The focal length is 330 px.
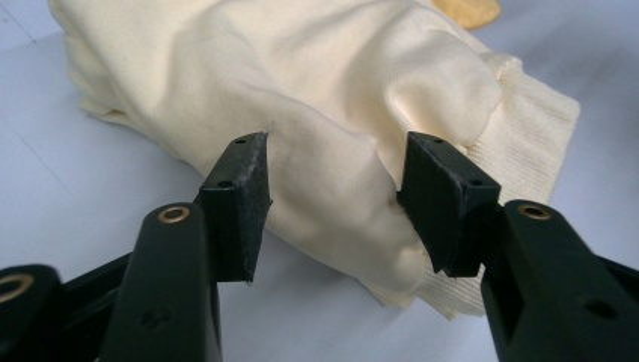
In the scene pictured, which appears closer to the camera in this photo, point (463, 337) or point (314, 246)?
point (314, 246)

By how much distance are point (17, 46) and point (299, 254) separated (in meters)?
0.166

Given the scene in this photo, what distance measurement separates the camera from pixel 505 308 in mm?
70

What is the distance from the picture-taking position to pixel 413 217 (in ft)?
0.330

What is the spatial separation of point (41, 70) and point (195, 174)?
3.47 inches

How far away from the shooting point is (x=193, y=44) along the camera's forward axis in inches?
4.90

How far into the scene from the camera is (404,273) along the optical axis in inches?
4.05

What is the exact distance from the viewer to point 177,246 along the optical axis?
0.065m

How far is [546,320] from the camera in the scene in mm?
54

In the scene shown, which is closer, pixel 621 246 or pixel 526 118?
pixel 526 118

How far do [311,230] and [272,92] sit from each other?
50mm

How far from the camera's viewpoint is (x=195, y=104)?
123mm

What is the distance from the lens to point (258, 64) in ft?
0.418

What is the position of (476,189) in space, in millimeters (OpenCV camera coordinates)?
(36, 2, 76)

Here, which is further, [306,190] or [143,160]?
[143,160]

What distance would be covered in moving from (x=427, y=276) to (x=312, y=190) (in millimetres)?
46

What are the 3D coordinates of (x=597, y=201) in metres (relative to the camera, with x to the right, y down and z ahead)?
(0.179, 0.013, 0.209)

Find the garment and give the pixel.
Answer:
(332, 113)
